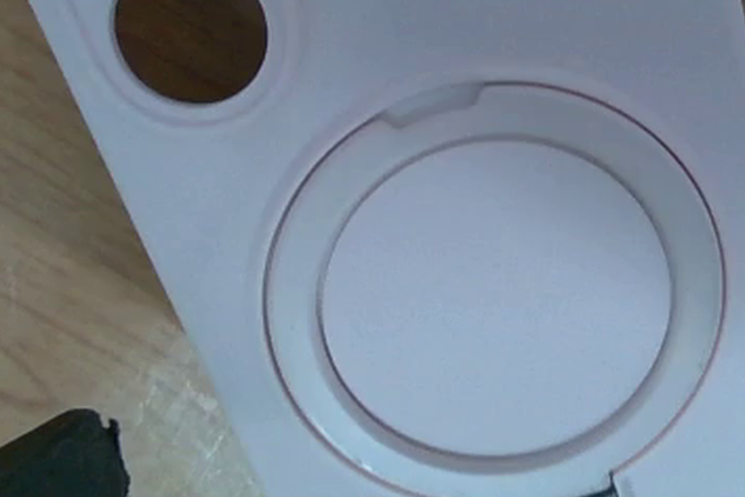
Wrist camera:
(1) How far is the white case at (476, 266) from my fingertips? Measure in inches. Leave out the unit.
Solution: 0.9
